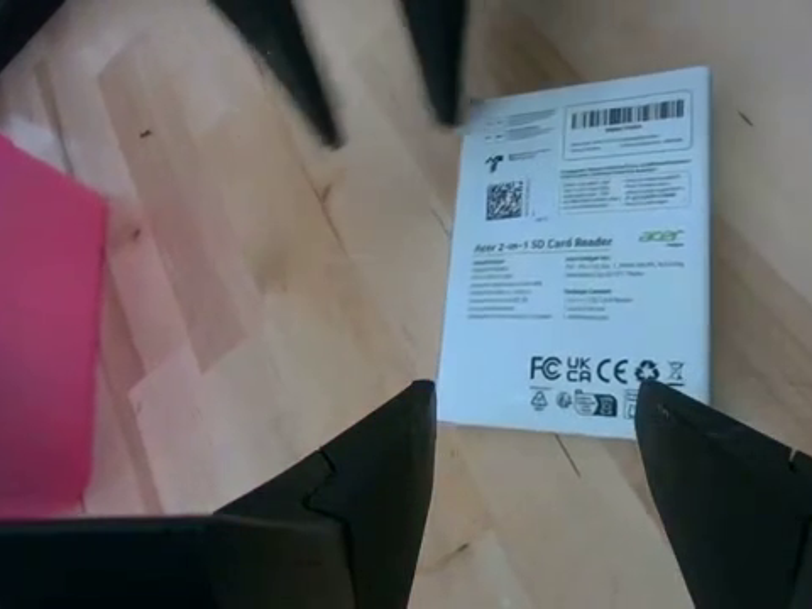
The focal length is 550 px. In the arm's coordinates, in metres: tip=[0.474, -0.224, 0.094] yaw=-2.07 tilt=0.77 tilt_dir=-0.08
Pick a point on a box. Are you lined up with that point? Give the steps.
Box: at (577, 254)
Going straight down, the gripper lands at: (592, 435)
Error right in the picture: about 0.000 m
Error up in the picture: about 0.054 m
Picture right, in the arm's axes = (cos(yaw), sin(yaw)) = (cos(-2.07), sin(-2.07)) = (-0.479, -0.878)
Picture up, in the arm's axes = (-sin(yaw), cos(yaw)) = (0.878, -0.479)
Move = error right * picture right + error up * picture up = 0.000 * (-0.479, -0.878) + 0.054 * (0.878, -0.479) = (0.047, -0.026) m
Goal = tip + move = (0.474, -0.224) + (0.047, -0.026) = (0.521, -0.250) m
Distance to move = sqrt(0.047^2 + (-0.026)^2) = 0.054 m
Lined up (within 0.02 m)? 0.054 >= 0.02, so no
